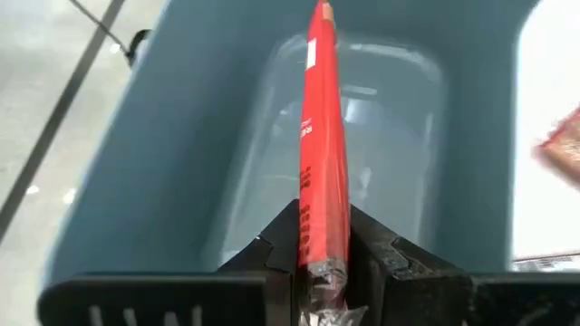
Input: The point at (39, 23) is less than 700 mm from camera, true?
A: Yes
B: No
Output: B
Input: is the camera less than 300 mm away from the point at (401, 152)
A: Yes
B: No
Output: A
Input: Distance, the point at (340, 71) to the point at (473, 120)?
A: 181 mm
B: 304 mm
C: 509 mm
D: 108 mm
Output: D
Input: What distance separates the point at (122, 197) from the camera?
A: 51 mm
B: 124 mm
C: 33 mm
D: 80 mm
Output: B
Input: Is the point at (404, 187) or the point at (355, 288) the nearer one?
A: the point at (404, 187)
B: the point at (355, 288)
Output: B
